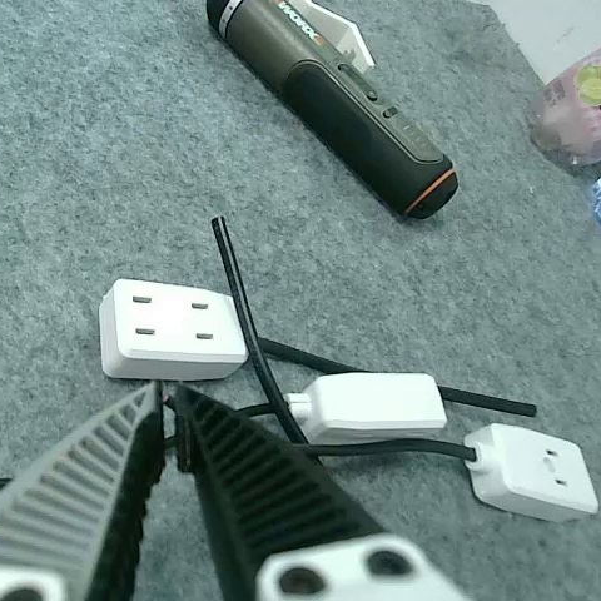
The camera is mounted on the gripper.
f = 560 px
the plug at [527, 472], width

3.2cm

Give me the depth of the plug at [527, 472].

21.0cm

